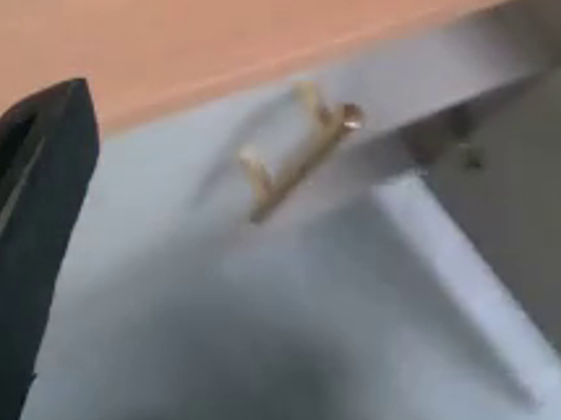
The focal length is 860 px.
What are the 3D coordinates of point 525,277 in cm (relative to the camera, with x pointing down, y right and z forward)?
(8.0, 29.4, 100.8)

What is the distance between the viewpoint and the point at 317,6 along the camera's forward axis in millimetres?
264

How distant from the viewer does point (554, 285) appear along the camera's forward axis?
0.971 m

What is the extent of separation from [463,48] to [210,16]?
0.535 meters

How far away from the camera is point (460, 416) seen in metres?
1.111

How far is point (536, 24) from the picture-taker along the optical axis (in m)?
0.782

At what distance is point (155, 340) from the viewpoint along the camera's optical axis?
986 mm

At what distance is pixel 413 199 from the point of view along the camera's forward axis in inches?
45.53

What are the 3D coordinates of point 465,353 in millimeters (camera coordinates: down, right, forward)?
(189, 248, 1135)

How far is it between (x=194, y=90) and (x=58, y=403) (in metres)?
0.760

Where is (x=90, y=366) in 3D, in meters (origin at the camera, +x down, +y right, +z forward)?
(0.167, -0.203, 0.955)

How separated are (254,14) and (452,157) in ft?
2.551

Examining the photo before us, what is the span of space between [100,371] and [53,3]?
2.515 feet

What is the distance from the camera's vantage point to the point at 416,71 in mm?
721

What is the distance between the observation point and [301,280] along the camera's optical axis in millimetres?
1069

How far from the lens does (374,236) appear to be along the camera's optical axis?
1.122m

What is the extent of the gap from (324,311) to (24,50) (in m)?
0.868

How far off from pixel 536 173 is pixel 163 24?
2.363ft
